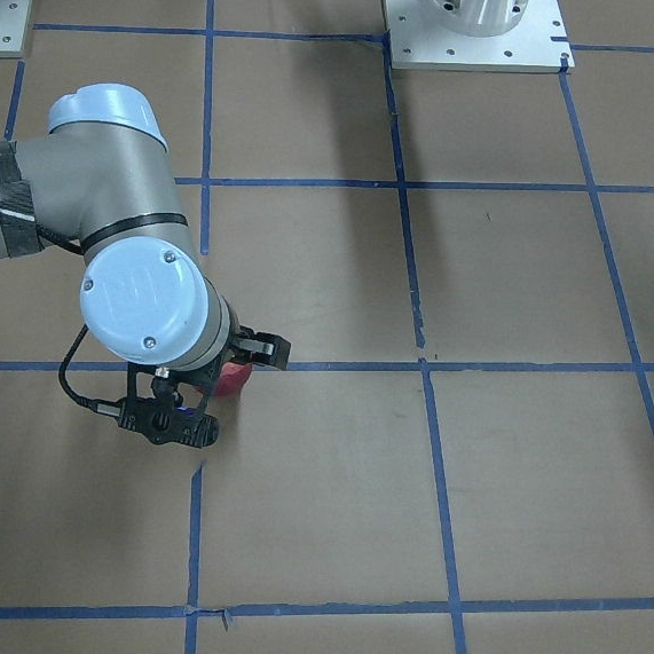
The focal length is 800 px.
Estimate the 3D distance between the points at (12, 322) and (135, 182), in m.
0.405
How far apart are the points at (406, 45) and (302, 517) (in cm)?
63.6
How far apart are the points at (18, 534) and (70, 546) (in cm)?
5.1
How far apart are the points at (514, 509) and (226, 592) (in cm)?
29.6
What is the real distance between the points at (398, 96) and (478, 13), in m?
0.164
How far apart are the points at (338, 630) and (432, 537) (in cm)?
12.5
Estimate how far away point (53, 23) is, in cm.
109.0
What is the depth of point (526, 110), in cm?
104.9
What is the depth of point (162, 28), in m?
1.093
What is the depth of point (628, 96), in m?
1.074
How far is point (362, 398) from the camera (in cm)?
84.4
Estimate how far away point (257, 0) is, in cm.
113.1
